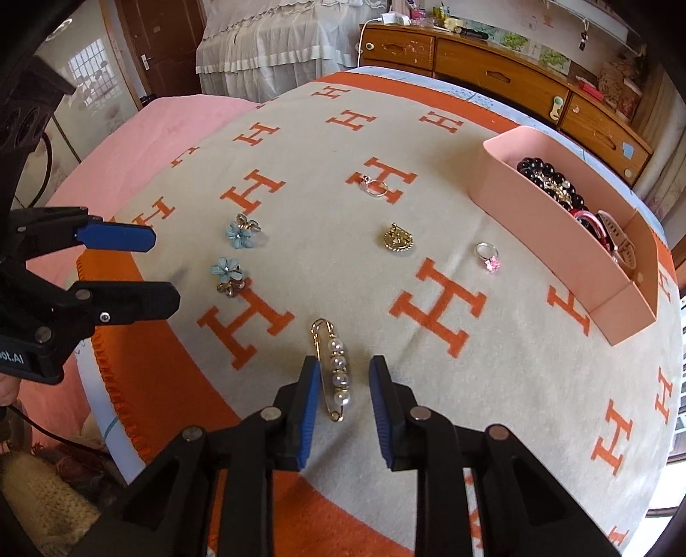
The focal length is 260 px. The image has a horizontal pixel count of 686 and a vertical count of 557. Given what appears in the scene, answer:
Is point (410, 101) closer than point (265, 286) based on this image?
No

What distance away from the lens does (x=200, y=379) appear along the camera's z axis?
0.130 metres

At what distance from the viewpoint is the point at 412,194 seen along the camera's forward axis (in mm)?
183

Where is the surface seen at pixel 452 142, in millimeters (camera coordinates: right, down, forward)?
(111, -156, 219)

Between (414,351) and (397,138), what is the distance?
0.209 metres

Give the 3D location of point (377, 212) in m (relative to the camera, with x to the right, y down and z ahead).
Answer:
(0.023, -0.058, 0.176)

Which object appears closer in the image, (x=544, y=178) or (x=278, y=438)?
(x=278, y=438)

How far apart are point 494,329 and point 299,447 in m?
0.121

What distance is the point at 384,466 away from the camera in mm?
105

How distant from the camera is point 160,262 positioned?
174mm

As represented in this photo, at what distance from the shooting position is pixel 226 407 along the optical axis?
12.3 centimetres

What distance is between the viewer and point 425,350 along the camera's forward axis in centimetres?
13.0

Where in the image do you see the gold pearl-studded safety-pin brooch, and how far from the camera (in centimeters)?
(335, 372), 12.7 centimeters

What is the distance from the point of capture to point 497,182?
146mm

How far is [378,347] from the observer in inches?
5.23

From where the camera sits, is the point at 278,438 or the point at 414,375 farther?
the point at 414,375

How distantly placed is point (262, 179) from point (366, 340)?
165 mm

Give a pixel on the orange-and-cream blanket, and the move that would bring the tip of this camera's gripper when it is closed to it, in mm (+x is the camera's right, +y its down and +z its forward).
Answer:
[428,205], offset (61, -102, 47)

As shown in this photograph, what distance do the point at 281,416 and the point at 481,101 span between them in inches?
18.97
